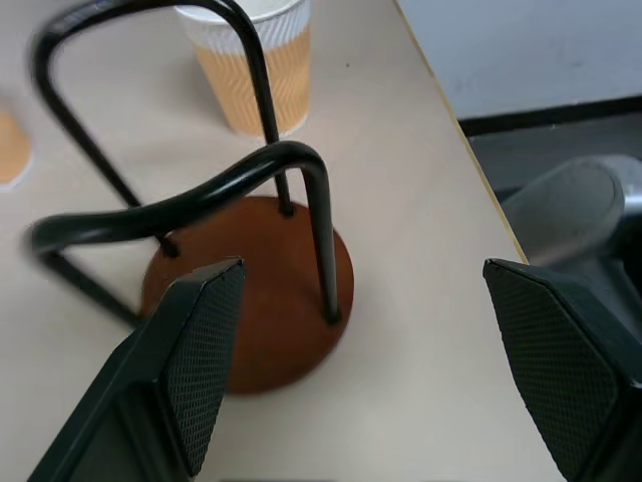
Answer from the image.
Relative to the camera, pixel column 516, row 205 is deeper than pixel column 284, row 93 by 0.155 m.
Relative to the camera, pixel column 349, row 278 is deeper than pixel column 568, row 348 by 0.126 m.
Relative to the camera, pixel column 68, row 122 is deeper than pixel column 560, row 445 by 0.055 m.
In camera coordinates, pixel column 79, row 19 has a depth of 0.109 m.
